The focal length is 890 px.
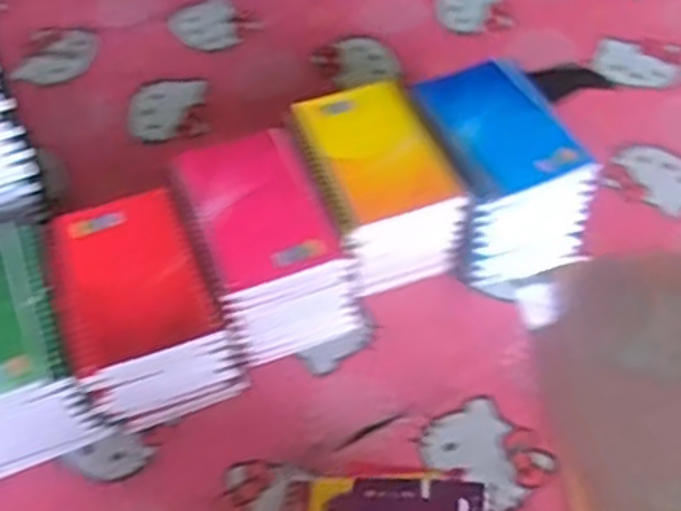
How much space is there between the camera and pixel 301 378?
0.643 m

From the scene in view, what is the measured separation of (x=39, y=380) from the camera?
1.816 ft

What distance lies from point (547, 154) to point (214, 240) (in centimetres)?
24.4

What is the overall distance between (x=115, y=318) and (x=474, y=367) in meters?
0.258

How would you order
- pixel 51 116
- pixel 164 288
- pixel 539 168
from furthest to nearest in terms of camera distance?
pixel 51 116 → pixel 539 168 → pixel 164 288

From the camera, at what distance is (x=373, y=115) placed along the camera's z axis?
676 mm

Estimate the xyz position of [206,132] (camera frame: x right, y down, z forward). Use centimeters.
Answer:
(-12.0, -11.1, 80.7)

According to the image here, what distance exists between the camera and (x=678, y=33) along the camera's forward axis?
0.866 m

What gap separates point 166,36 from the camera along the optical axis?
88.9 cm

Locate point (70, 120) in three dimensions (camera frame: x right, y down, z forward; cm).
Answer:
(-24.6, -12.4, 82.2)

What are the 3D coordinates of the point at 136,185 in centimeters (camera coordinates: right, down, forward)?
(-17.5, -6.1, 77.3)

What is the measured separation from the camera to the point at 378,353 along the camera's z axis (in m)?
0.661

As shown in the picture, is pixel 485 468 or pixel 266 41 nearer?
pixel 485 468

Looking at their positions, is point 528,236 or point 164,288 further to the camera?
point 528,236

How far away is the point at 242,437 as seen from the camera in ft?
2.044

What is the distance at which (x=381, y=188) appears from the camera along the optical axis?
640 millimetres

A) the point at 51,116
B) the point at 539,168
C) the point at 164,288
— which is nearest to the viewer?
the point at 164,288

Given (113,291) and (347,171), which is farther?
(347,171)

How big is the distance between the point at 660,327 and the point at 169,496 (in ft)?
1.240

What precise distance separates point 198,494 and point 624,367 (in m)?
0.318

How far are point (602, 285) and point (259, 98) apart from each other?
1.145 ft

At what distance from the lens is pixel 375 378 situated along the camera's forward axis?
2.130 ft

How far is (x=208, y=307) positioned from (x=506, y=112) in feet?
0.863
